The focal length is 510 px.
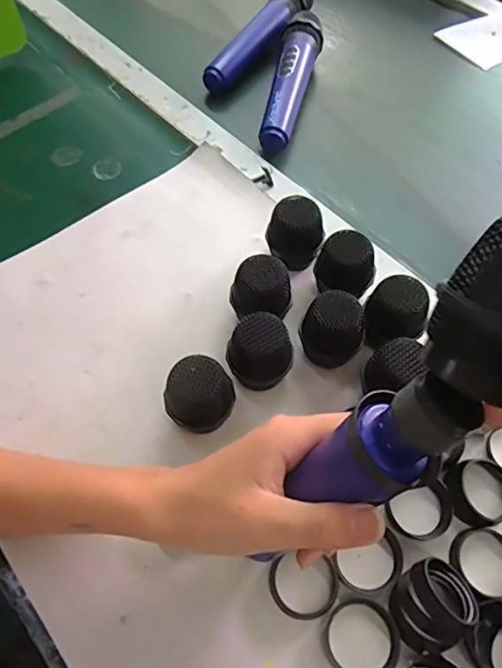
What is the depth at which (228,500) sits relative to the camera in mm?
249

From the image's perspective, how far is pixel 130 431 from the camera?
38.0cm

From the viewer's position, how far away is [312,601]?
1.039ft

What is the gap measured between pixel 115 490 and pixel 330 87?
51.6cm

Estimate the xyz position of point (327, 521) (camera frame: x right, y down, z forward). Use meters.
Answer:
(0.034, 0.083, 0.226)

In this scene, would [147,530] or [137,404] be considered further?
[137,404]

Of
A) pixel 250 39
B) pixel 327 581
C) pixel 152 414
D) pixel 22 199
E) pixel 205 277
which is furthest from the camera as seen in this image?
pixel 250 39

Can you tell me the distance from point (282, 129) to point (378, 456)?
0.40 metres

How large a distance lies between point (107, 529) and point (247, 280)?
0.625 feet

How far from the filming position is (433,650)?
30.3cm

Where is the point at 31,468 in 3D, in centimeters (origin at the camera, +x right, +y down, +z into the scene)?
(-12.6, 7.7, 29.2)

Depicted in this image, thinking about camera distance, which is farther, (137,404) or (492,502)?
(137,404)

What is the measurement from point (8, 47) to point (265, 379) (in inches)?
20.37

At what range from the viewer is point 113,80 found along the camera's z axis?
0.57 metres

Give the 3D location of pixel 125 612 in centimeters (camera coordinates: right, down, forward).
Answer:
(-7.8, 17.4, 31.9)

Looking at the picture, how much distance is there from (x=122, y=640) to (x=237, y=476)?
5.76 inches

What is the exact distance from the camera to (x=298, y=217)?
400 mm

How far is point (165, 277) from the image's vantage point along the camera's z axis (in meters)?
0.45

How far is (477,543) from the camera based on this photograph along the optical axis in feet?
1.09

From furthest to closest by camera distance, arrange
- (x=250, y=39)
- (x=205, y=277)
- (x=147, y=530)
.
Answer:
(x=250, y=39), (x=205, y=277), (x=147, y=530)

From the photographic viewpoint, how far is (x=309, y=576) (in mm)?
320

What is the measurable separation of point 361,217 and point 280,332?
0.678 feet
